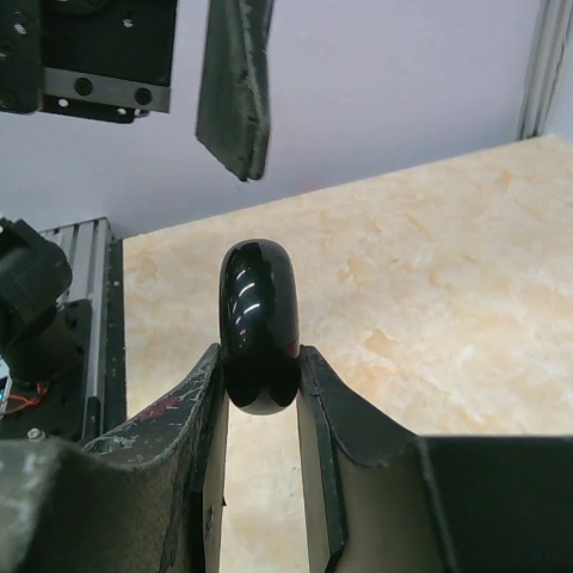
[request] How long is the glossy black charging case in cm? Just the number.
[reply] 4.8
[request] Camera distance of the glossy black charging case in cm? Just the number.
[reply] 11.6
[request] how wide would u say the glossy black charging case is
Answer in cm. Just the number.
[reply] 2.0
